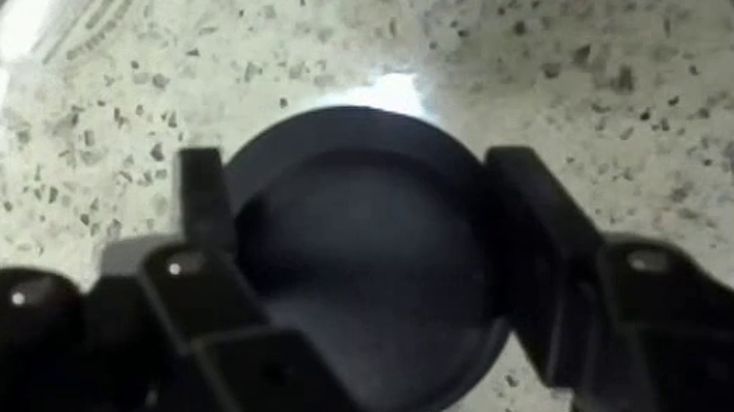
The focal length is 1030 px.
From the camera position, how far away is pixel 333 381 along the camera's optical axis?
0.327ft

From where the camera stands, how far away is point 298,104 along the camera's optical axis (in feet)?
0.855

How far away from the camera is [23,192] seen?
0.263m

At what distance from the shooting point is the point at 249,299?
12.4cm

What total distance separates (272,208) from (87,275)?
0.399 ft

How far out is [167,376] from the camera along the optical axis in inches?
4.29

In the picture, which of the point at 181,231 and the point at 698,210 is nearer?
the point at 181,231

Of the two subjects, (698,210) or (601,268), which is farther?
(698,210)

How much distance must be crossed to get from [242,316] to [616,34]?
0.169 meters

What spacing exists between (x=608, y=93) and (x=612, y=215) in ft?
0.098

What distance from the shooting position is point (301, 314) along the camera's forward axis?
0.162 m

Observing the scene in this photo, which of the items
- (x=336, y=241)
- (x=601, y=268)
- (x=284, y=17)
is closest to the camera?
(x=601, y=268)

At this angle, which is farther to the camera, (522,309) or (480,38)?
(480,38)

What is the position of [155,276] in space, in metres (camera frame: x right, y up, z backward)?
(-0.026, -0.009, -0.124)

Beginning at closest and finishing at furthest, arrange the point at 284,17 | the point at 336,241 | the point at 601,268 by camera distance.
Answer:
the point at 601,268 < the point at 336,241 < the point at 284,17

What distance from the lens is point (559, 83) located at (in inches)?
10.26

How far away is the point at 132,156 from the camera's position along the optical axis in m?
0.262

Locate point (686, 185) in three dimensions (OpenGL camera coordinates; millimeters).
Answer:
(75, 6, -266)

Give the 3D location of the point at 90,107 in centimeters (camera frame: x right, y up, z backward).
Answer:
(-7.2, 2.5, -26.0)

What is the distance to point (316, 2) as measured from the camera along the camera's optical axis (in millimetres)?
257

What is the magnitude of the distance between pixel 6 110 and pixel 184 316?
0.166 meters

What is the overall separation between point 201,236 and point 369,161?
36 mm
